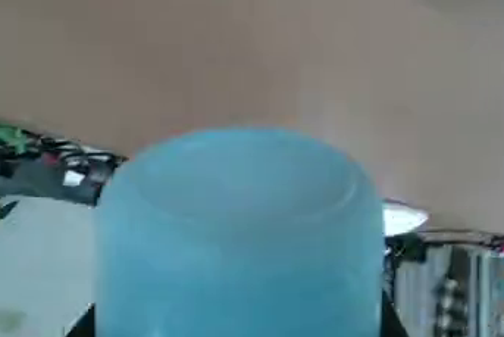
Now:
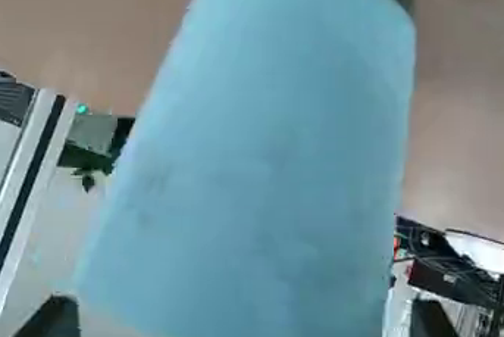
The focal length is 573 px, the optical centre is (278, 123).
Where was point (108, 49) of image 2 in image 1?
out of view
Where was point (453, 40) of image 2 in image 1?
out of view
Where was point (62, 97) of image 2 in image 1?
out of view
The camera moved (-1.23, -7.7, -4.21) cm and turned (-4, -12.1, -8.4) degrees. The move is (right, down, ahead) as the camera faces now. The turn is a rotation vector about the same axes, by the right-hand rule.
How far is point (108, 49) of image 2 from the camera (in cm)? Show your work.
Same point in image 1: out of view, so can't triangulate
Estimated depth ≈ 30.9 cm
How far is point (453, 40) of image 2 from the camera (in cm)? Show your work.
Same point in image 1: out of view, so can't triangulate
Estimated depth ≈ 15.5 cm
